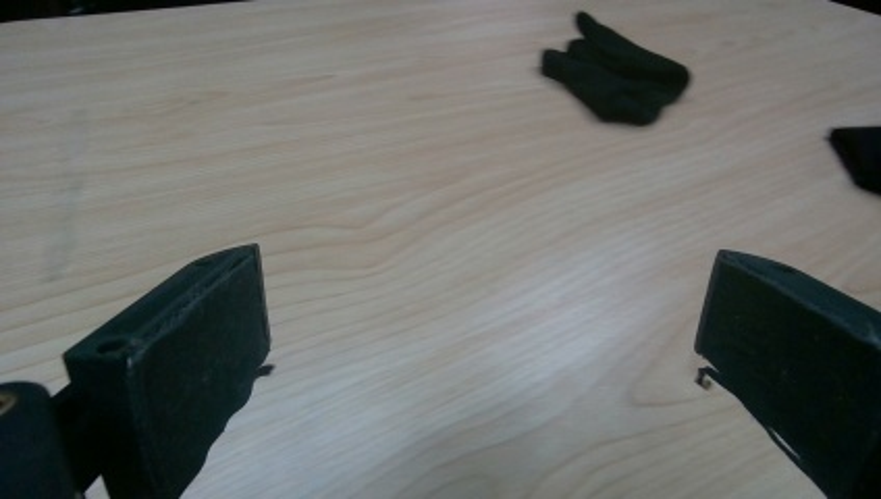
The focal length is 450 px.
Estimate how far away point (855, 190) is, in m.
0.238
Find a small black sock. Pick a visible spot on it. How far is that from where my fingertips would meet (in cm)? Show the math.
Where the fingertips would meet: pixel (479, 279), depth ≈ 11.4 cm
Small black sock: pixel (609, 94), depth ≈ 27.4 cm
Ahead = object depth - fingertip depth = 27.4 - 11.4 = 16.0 cm
Right of the fingertips ≈ 9.3 cm
Down from the fingertips ≈ -10.2 cm
Total distance = √(ahead² + right² + down²) = √(16.0² + 9.3² + (-10.2)²) = 21.1 cm
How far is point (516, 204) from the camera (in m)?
0.219
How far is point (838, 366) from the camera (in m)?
0.064
